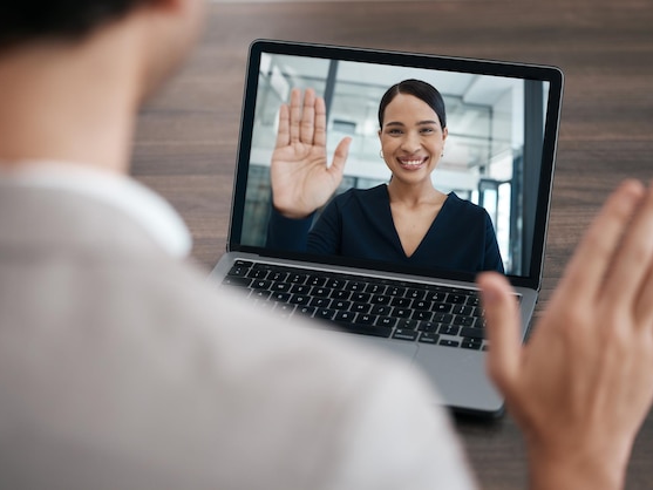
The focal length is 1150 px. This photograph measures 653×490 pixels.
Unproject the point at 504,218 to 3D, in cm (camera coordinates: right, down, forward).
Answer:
(18, -3, 115)

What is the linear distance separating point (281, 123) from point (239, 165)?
0.07 meters

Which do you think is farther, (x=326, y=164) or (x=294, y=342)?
(x=326, y=164)

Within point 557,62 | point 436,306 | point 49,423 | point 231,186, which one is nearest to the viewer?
point 49,423

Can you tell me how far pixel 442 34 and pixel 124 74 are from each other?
1.59m

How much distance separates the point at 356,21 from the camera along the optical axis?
2.07 metres

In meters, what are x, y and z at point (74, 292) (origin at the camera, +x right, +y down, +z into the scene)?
(-0.09, 0.02, 0.42)

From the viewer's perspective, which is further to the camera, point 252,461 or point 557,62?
point 557,62

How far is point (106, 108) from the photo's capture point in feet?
1.54

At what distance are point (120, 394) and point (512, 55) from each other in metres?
1.59

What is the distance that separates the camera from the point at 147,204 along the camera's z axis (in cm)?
45

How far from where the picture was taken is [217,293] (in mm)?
458

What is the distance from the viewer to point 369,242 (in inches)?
47.1

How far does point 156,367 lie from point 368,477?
0.09 m

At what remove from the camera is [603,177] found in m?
1.47

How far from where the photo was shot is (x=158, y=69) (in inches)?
19.9

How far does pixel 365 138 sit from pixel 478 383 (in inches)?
12.2

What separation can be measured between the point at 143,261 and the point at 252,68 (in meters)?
0.82

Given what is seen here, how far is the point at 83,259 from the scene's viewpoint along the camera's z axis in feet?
1.40

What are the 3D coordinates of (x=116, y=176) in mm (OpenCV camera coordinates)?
(-85, -28, 466)

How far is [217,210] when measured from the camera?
1.38 meters

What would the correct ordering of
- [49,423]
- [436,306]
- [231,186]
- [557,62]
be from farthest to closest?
[557,62] > [231,186] > [436,306] > [49,423]

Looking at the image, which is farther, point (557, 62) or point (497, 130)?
point (557, 62)
